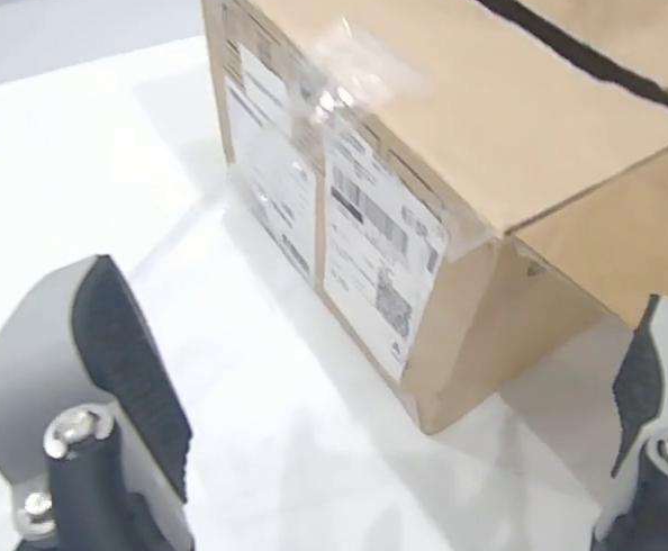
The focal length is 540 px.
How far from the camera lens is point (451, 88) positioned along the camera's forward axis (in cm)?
21.8

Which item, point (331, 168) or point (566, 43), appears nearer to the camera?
point (331, 168)

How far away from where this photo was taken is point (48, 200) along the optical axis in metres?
0.39

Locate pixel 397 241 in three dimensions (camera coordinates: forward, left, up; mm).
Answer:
(225, -27, 15)

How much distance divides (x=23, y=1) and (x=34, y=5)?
49mm

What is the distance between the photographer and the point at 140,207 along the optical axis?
1.275ft

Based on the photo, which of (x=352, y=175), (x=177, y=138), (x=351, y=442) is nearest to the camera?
(x=352, y=175)

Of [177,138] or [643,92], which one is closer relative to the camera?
[643,92]

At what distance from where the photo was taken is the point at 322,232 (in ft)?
0.96

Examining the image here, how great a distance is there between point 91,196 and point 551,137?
32.1 cm

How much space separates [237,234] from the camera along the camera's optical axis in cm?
37.6

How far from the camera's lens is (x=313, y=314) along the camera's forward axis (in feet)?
1.11

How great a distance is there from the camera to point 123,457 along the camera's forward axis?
84 millimetres

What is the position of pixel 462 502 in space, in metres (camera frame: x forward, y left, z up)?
(0.268, -0.066, -0.115)

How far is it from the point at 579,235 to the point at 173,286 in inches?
10.07

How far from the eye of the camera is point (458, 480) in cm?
27.5

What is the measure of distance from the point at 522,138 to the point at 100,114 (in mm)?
374

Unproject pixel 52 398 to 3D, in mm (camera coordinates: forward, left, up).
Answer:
(86, 43, -19)

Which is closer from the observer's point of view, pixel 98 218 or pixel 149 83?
pixel 98 218

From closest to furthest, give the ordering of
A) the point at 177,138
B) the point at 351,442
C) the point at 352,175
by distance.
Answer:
the point at 352,175 → the point at 351,442 → the point at 177,138

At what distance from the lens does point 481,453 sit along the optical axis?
0.931 feet

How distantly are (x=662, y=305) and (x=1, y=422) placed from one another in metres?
0.13

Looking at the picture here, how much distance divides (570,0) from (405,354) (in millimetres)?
258
